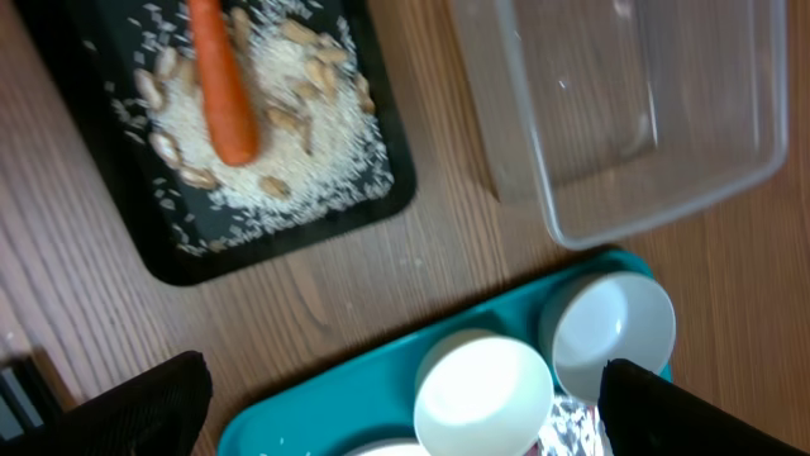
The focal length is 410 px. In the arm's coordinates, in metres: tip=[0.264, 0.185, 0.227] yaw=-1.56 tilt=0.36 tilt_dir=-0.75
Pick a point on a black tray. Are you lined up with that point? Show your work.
Black tray: pixel (63, 20)
Going straight down, the gripper lands at: (330, 214)
Error right in the image ≈ -0.159 m
Error up in the image ≈ 0.127 m
Image right, in the arm's axes = (cos(yaw), sin(yaw)) = (cos(-1.56), sin(-1.56)) = (0.011, -1.000)
Image up, in the arm's axes = (-sin(yaw), cos(yaw)) = (1.000, 0.011)
Move = error right * image right + error up * image up = -0.159 * (0.011, -1.000) + 0.127 * (1.000, 0.011) = (0.125, 0.160) m
New position = tip + move = (0.264, 0.185) + (0.125, 0.160) = (0.389, 0.345) m
Length of the move = sqrt(0.125^2 + 0.160^2) = 0.203 m
Lined up (within 0.02 m)? 0.203 >= 0.02, so no
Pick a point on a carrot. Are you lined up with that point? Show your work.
Carrot: pixel (229, 113)
Going straight down, the gripper lands at: (330, 214)
Error right in the image ≈ -0.063 m
Error up in the image ≈ 0.072 m
Image right, in the arm's axes = (cos(yaw), sin(yaw)) = (cos(-1.56), sin(-1.56)) = (0.011, -1.000)
Image up, in the arm's axes = (-sin(yaw), cos(yaw)) = (1.000, 0.011)
Move = error right * image right + error up * image up = -0.063 * (0.011, -1.000) + 0.072 * (1.000, 0.011) = (0.071, 0.064) m
New position = tip + move = (0.264, 0.185) + (0.071, 0.064) = (0.335, 0.249) m
Length of the move = sqrt(0.071^2 + 0.064^2) = 0.096 m
Lined up (within 0.02 m)? 0.096 >= 0.02, so no
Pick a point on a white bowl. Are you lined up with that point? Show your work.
White bowl: pixel (485, 397)
Going straight down, the gripper lands at: (330, 214)
Error right in the image ≈ 0.134 m
Error up in the image ≈ -0.172 m
Image right, in the arm's axes = (cos(yaw), sin(yaw)) = (cos(-1.56), sin(-1.56)) = (0.011, -1.000)
Image up, in the arm's axes = (-sin(yaw), cos(yaw)) = (1.000, 0.011)
Move = error right * image right + error up * image up = 0.134 * (0.011, -1.000) + (-0.172) * (1.000, 0.011) = (-0.171, -0.136) m
New position = tip + move = (0.264, 0.185) + (-0.171, -0.136) = (0.093, 0.049) m
Length of the move = sqrt((-0.171)^2 + (-0.136)^2) = 0.218 m
Lined up (within 0.02 m)? 0.218 >= 0.02, so no
